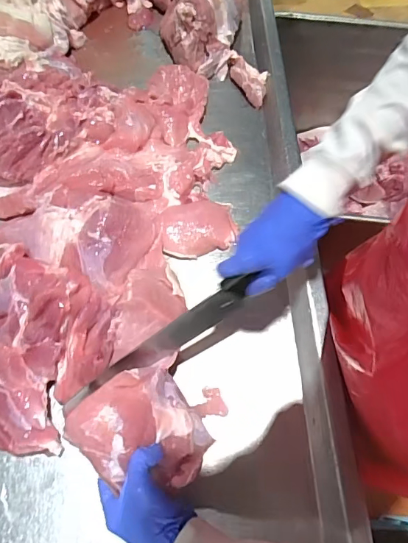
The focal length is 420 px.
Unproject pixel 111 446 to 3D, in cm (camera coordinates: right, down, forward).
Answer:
(-9.2, 17.1, 43.8)

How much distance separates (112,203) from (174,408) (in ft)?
0.969

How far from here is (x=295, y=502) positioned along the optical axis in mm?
541

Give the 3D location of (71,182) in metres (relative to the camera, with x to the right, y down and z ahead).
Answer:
(-0.205, -0.140, 0.633)

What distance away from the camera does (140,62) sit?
0.857 meters

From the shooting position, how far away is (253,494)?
1.788 ft

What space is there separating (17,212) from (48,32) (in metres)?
0.403

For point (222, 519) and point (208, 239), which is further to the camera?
point (208, 239)

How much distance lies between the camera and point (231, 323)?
61.2 centimetres

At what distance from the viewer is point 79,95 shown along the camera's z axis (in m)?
0.687

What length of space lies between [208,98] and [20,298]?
0.514 m

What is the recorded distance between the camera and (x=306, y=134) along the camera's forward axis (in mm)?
1484

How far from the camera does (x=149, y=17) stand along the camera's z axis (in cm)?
87.0

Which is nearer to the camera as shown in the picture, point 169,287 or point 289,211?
point 289,211

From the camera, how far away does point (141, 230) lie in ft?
1.999

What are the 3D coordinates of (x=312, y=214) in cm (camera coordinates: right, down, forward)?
(10.7, -5.8, 41.1)

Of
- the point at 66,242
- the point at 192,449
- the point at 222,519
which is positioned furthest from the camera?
the point at 66,242

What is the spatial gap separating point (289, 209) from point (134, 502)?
32.0 cm

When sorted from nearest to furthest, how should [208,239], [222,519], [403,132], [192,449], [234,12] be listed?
[403,132], [192,449], [222,519], [208,239], [234,12]

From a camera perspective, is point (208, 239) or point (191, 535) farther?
point (208, 239)

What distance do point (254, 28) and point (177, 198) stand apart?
52.0cm

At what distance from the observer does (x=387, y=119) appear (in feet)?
1.297

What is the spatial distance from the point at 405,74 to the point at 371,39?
36.43 inches
